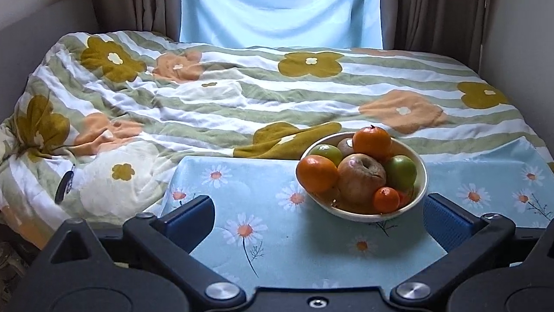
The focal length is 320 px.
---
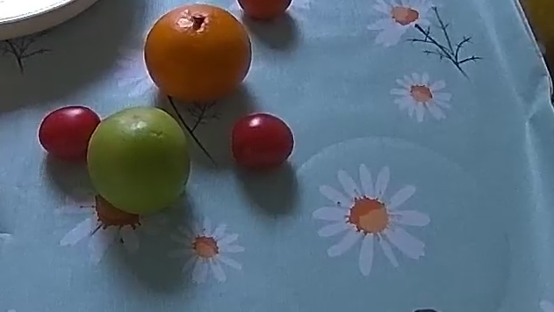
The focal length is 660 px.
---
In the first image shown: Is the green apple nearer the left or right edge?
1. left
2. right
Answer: 2
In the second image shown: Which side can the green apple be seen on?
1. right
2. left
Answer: 2
